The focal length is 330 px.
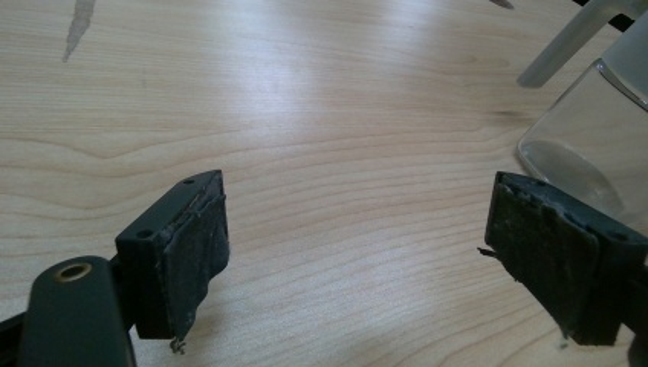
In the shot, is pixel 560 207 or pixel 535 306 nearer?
pixel 560 207

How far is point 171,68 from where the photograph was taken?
0.181 m

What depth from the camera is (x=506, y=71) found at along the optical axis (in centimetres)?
30.5

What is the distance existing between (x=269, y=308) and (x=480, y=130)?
0.186m

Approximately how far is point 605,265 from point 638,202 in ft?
0.499

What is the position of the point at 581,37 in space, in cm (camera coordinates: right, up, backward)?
(16.0, 9.1, -20.5)

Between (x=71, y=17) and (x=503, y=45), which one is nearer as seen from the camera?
(x=71, y=17)

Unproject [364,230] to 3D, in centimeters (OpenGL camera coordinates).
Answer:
(1.8, -2.1, -14.8)

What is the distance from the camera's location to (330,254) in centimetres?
13.6

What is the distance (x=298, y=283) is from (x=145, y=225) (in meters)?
0.070

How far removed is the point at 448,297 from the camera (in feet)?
0.451

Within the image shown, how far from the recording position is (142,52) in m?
0.182

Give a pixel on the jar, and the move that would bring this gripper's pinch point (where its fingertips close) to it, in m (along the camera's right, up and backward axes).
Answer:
(587, 138), offset (0.134, 0.027, -0.068)

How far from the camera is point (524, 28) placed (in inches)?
16.29

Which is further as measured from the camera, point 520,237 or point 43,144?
point 43,144

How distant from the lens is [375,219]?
0.153 metres

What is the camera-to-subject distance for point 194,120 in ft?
0.530

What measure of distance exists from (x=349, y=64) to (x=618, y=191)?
6.86 inches
